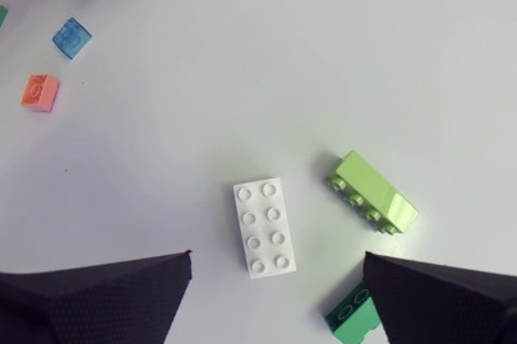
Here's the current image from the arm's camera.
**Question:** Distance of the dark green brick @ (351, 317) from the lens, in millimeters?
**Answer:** About 171 mm

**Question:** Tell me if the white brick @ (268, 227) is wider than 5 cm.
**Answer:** No

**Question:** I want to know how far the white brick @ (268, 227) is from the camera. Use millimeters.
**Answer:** About 187 mm

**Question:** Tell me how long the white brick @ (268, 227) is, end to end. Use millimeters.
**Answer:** About 62 mm

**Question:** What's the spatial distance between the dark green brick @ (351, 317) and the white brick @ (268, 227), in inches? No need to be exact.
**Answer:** About 3 in

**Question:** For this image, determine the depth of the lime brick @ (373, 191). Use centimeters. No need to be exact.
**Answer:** About 18 cm

